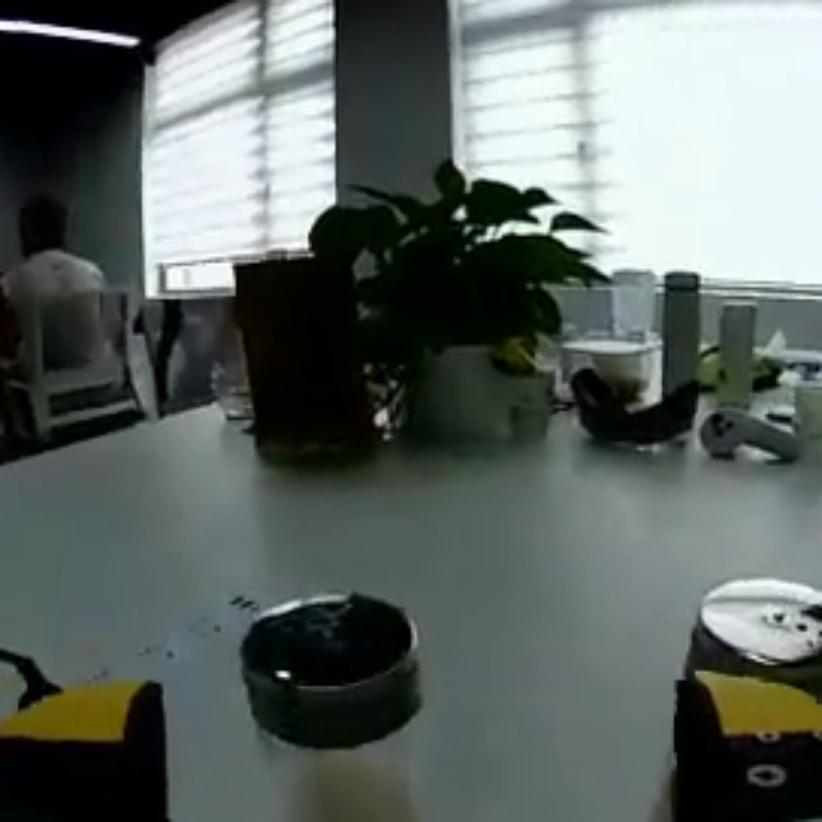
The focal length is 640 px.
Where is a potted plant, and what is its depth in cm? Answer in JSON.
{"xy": [454, 270], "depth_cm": 77.4}
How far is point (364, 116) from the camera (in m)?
2.73
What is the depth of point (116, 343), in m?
2.41
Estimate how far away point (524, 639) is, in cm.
38.0
